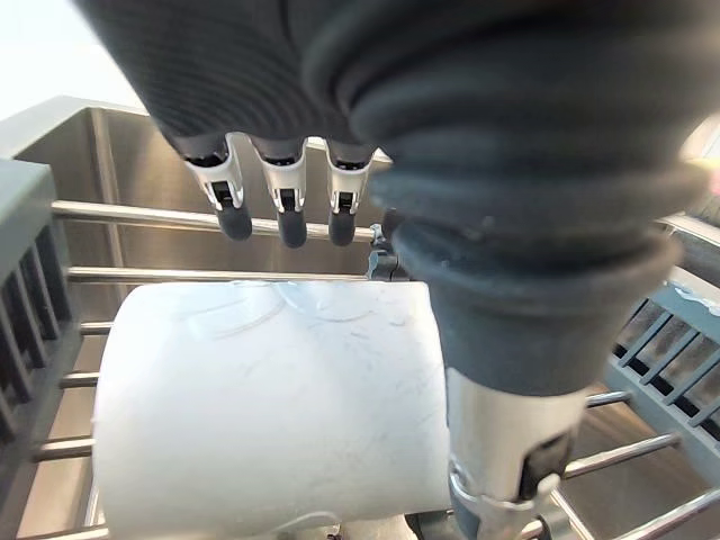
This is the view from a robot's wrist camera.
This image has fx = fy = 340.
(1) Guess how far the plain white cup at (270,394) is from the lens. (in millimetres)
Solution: 89 mm
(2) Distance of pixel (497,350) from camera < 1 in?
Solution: no
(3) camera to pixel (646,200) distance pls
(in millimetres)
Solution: 50 mm
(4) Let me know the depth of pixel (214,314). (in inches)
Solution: 4 in
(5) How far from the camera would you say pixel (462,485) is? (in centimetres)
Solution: 8 cm
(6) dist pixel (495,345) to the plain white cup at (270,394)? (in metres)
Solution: 0.06 m
